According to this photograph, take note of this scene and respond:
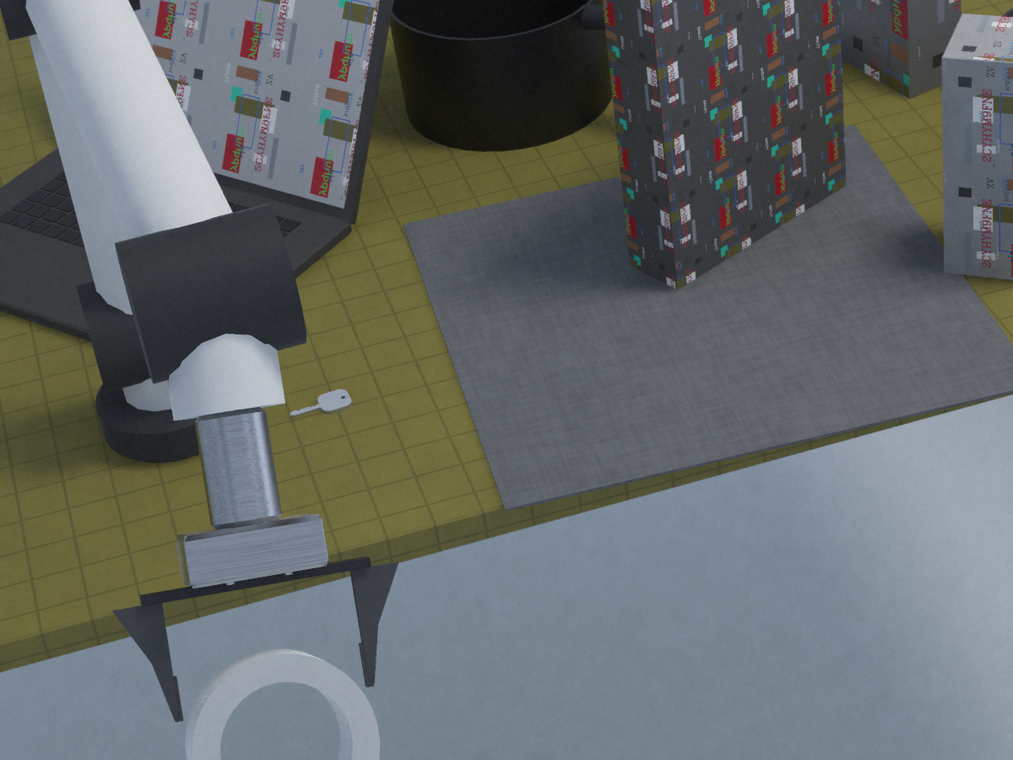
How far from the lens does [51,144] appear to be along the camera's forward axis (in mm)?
2219

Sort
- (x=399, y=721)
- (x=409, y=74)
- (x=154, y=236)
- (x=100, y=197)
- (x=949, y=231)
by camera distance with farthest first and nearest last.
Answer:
(x=399, y=721), (x=409, y=74), (x=949, y=231), (x=100, y=197), (x=154, y=236)

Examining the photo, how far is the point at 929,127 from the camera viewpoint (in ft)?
6.746

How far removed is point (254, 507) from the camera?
1.346m

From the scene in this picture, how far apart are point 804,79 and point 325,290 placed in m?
0.432

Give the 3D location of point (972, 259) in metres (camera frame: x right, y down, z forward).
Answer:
(0.368, -0.095, 1.851)

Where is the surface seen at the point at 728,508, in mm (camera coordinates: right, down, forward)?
(289, 168, 3060)

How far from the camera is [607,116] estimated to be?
213.7 centimetres

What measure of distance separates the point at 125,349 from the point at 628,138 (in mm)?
428

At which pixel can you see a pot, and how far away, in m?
[501, 72], 2.060 m

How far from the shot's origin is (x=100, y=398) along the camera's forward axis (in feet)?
5.941

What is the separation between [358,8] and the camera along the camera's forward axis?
2.000m

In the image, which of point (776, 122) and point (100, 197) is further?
point (776, 122)

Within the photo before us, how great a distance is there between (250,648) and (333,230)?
106.2 cm

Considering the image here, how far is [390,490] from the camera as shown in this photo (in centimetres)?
173.3

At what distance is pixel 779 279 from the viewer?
1.890 meters

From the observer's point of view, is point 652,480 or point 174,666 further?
point 174,666

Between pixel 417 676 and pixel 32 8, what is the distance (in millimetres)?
1466
